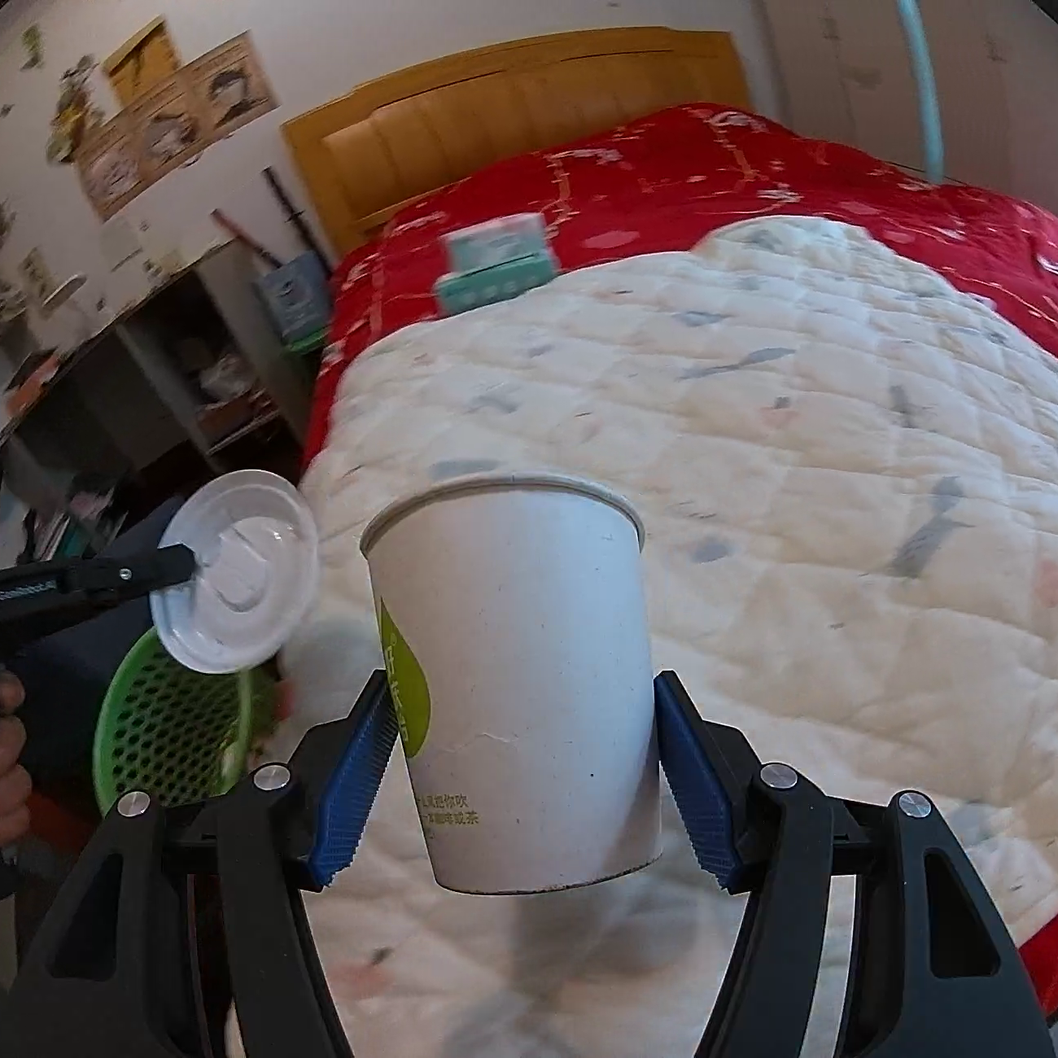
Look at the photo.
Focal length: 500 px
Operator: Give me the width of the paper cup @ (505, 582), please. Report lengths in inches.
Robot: About 2.1in.
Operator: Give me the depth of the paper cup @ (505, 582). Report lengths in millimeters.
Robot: About 93mm.
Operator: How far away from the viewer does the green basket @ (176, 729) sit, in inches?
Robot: About 19.2in.
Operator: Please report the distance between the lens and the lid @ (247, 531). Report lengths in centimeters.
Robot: About 21.0cm.
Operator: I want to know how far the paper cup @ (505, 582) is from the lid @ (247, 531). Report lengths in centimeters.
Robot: About 17.2cm.
